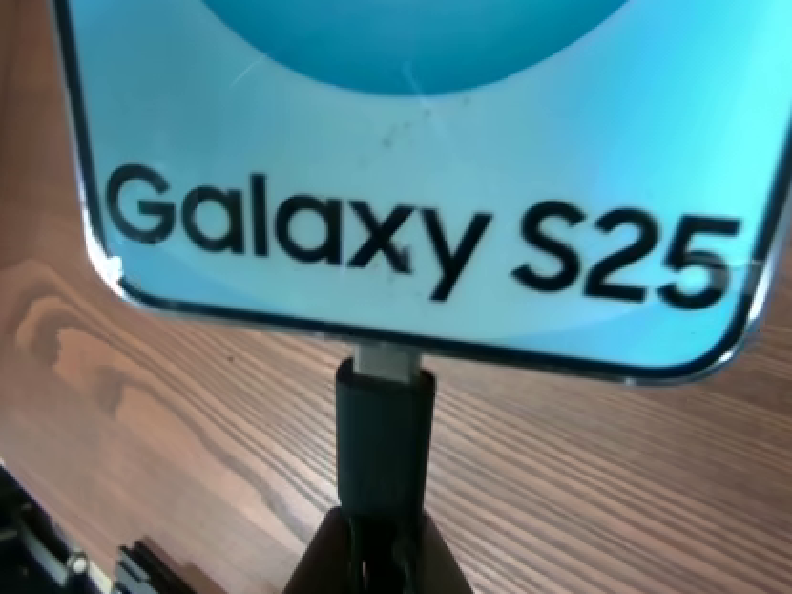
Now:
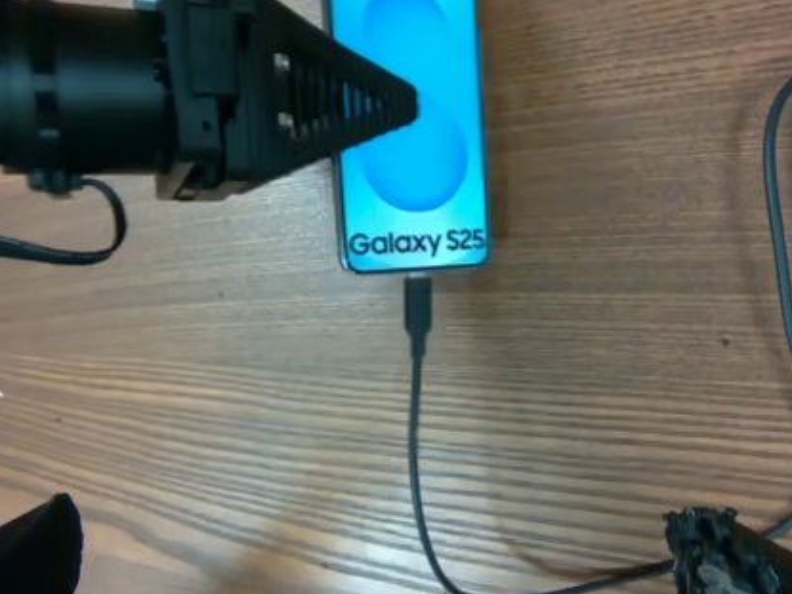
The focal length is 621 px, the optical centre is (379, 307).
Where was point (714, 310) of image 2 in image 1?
out of view
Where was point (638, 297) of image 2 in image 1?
out of view
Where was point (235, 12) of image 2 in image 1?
moved
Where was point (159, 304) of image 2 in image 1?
hidden
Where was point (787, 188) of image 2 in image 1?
out of view
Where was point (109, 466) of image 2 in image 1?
[265, 424]
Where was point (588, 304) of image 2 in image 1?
out of view
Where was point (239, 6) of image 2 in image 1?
moved
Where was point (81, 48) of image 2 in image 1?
moved
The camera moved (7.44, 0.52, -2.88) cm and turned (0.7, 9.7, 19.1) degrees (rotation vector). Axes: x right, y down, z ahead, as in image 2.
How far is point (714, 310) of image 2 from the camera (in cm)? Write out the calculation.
Same point in image 1: out of view, so can't triangulate
Depth by eye ≈ 25.4 cm
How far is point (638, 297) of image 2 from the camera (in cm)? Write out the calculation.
Same point in image 1: out of view, so can't triangulate
Depth by eye ≈ 26.6 cm
